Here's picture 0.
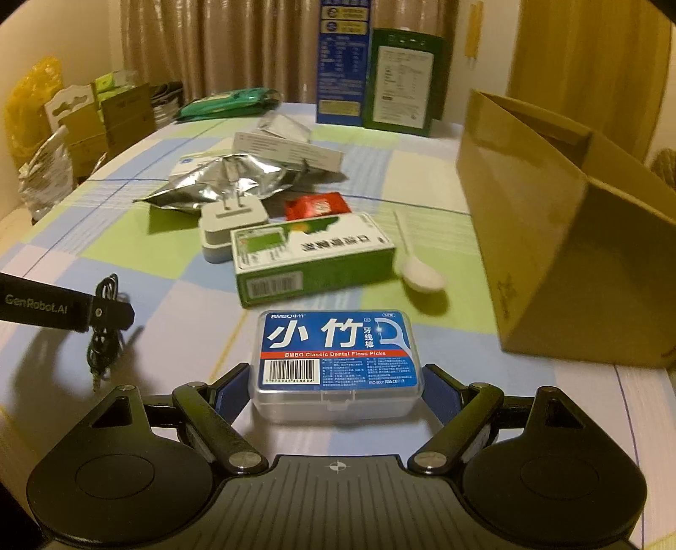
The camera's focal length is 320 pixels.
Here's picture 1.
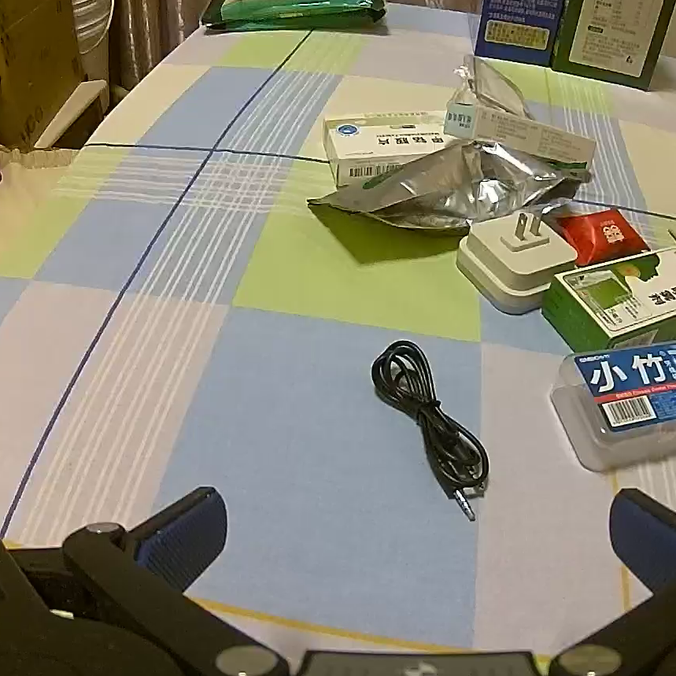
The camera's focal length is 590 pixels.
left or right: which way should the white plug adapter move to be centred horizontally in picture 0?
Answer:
Right.
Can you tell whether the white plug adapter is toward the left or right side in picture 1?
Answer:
Right.
